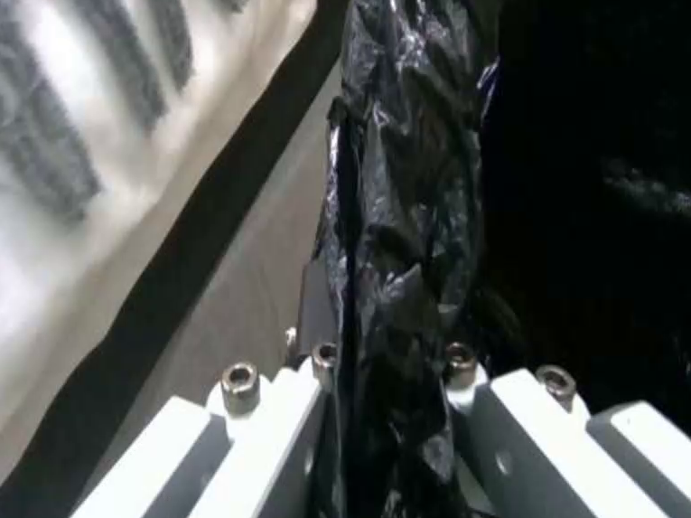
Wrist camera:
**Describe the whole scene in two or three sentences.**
Crinkled, shiny black plastic runs up the middle of the view, between white and grey gripper parts fitted with metal bolts. To the left are a grey surface, a dark diagonal band and a pale material with dark grey stripes. The right side is mostly very dark.

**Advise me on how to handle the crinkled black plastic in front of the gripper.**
Grip it gently and lift it slowly, since thin plastic can tear or snag.

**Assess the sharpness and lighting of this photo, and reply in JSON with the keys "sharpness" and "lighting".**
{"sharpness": "somewhat soft", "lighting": "uneven, with bright areas at the left and deep shadow at the right"}

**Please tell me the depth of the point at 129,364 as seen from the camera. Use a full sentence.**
The point at 129,364 appears at a camera distance of 0.34 m.

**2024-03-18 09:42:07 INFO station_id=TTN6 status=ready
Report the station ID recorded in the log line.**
The station ID is TTN6.

